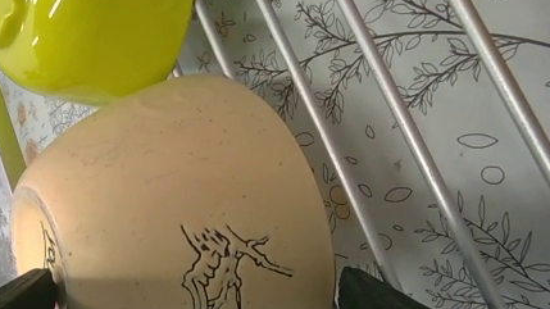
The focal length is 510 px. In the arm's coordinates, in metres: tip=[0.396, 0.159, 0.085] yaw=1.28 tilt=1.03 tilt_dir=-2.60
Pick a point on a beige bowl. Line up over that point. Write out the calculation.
Beige bowl: at (190, 223)
Spot straight below the gripper: (197, 279)
Error right in the picture ≈ 0.011 m
Error up in the picture ≈ 0.022 m
Picture right, in the arm's axes = (cos(yaw), sin(yaw)) = (cos(1.28), sin(1.28)) = (0.287, 0.958)
Picture up, in the arm's axes = (-sin(yaw), cos(yaw)) = (-0.958, 0.287)
Move = error right × picture right + error up × picture up = 0.011 × (0.287, 0.958) + 0.022 × (-0.958, 0.287) = (-0.018, 0.017) m
New position = tip + move = (0.396, 0.159) + (-0.018, 0.017) = (0.378, 0.176) m
Distance to move = √((-0.018)² + 0.017²) = 0.025 m
Already lined up (within 0.02 m)? 0.025 ≥ 0.02, so no
